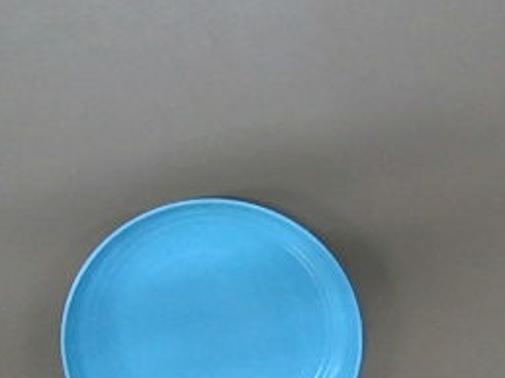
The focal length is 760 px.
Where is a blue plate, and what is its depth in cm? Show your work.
Location: (212, 328)
Edges: (63, 339), (361, 339)
Span in pixels = 361 - 63 = 298 px
Real span ~ 19.6 cm
Distance from the camera = focal length * real span / span in pixels = 760 * 19.6 / 298 = 50.0 cm
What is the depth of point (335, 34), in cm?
48.6
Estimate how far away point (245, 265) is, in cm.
50.8
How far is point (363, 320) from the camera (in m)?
0.523
